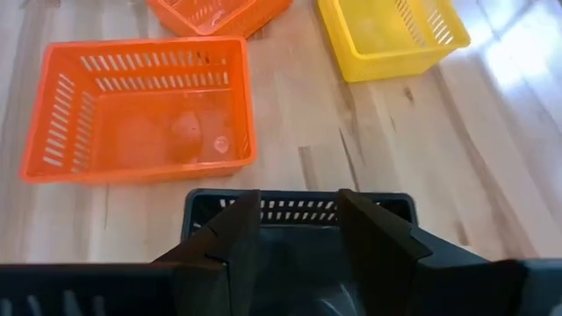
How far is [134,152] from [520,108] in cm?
38.7

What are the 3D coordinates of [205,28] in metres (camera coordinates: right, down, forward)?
(-0.078, -0.138, 0.306)

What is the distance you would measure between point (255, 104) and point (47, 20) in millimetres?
235

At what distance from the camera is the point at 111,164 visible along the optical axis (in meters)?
0.245

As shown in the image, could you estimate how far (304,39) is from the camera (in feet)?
1.026

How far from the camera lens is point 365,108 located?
0.940 feet

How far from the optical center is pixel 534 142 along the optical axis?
0.287m

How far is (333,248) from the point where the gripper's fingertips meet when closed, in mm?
140

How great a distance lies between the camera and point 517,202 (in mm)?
262

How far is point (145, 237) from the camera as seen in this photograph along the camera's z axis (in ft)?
0.743

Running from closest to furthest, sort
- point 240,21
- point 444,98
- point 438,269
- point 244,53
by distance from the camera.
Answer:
point 438,269 → point 244,53 → point 240,21 → point 444,98

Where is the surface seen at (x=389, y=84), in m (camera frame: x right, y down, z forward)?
(0.115, -0.076, 0.299)

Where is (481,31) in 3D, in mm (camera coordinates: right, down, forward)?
(240, -150, 338)

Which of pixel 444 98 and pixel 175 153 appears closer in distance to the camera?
pixel 175 153

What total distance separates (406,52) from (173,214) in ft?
0.781

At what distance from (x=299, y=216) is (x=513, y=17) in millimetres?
371

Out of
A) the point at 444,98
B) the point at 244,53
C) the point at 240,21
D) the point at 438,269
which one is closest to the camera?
the point at 438,269

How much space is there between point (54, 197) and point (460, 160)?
0.359 meters

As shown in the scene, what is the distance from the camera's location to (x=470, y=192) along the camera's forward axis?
262 millimetres

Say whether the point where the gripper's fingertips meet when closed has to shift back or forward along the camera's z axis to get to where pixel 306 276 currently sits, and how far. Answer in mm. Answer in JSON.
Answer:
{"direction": "forward", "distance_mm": 114}

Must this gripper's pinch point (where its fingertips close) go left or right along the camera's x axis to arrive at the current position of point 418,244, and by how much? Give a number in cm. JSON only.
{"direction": "right", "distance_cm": 2.1}

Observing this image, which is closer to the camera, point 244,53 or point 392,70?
point 244,53

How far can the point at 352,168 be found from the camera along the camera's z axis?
26.2 centimetres

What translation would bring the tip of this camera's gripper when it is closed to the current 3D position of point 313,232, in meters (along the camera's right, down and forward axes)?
(0.018, 0.043, 0.128)

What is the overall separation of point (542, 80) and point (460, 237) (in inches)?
8.60

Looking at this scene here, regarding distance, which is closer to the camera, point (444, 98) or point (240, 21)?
point (240, 21)

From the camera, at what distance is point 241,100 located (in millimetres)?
241
